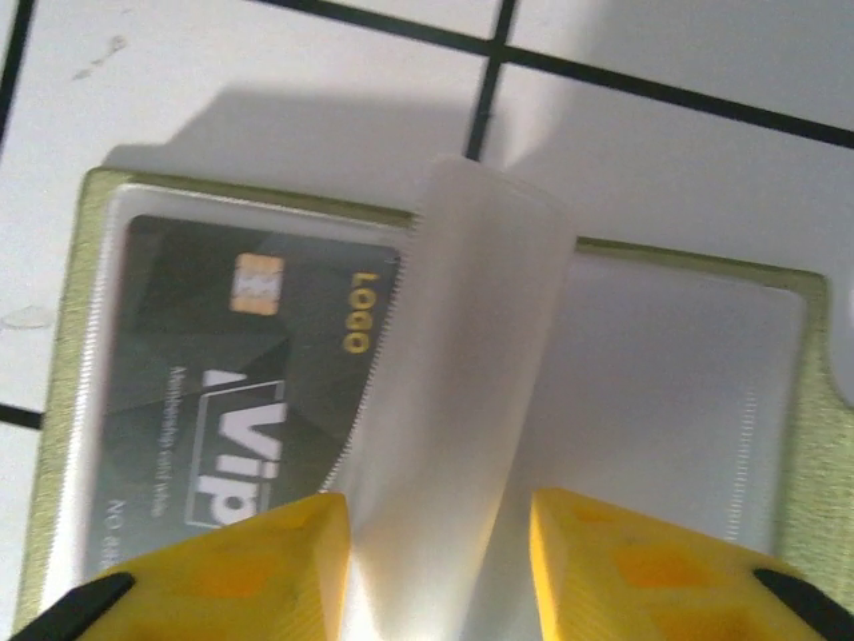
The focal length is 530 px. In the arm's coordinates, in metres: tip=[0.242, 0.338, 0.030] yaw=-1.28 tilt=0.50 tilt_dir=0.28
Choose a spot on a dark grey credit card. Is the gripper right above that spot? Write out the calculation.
Dark grey credit card: pixel (247, 330)
Spot straight below the gripper: (437, 509)
Offset right in the picture ~ -0.036 m
Offset up in the picture ~ 0.035 m
Picture right, in the arm's axes = (cos(yaw), sin(yaw)) = (cos(-1.28), sin(-1.28)) = (0.287, -0.958)
Picture up, in the arm's axes = (-sin(yaw), cos(yaw)) = (0.958, 0.287)
Move = offset right * picture right + offset up * picture up = -0.036 * (0.287, -0.958) + 0.035 * (0.958, 0.287) = (0.023, 0.045) m
Target = tip + move = (0.242, 0.338) + (0.023, 0.045) = (0.265, 0.383) m
Distance to move = sqrt(0.023**2 + 0.045**2) = 0.051 m
Lined up (within 0.02 m)? 0.051 >= 0.02, so no
